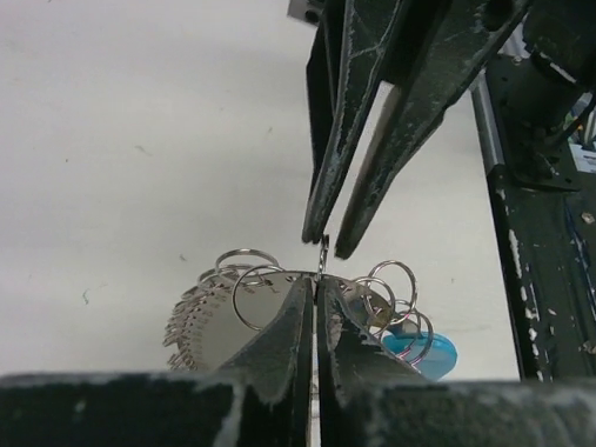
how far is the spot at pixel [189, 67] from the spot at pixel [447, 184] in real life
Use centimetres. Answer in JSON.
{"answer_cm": 27.3}
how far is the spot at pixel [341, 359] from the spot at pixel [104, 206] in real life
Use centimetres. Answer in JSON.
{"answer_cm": 31.4}
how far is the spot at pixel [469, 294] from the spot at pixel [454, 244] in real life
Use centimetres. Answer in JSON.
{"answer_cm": 4.6}
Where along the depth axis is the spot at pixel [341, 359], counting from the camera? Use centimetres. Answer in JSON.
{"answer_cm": 8.3}
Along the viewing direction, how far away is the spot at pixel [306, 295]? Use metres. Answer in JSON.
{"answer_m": 0.125}
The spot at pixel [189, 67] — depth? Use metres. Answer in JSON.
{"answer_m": 0.458}
